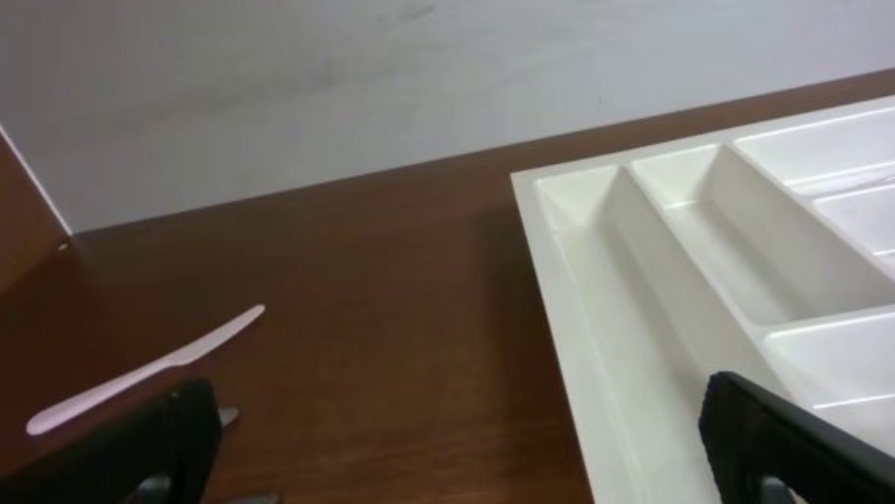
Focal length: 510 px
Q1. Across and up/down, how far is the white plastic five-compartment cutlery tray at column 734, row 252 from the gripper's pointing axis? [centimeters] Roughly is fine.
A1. right: 20cm, down: 11cm

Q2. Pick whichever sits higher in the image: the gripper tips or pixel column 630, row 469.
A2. the gripper tips

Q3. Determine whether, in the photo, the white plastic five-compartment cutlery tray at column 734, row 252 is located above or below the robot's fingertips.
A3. above

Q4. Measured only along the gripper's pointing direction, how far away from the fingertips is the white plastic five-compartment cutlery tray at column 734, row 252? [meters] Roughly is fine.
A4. 0.25m

